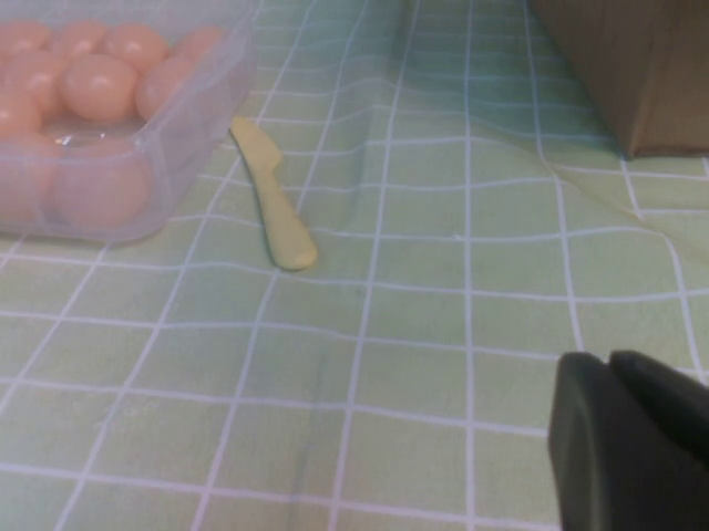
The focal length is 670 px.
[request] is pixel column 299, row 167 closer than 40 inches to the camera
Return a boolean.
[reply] True
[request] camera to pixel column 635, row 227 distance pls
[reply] 13.1 inches from the camera.
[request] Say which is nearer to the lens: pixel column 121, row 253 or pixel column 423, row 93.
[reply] Pixel column 121, row 253 is in front.
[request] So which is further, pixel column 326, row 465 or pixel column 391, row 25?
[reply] Pixel column 391, row 25 is further.
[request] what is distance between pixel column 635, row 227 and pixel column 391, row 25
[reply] Best guess: 11.6 inches.
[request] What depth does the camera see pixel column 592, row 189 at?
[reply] It's 14.7 inches away.
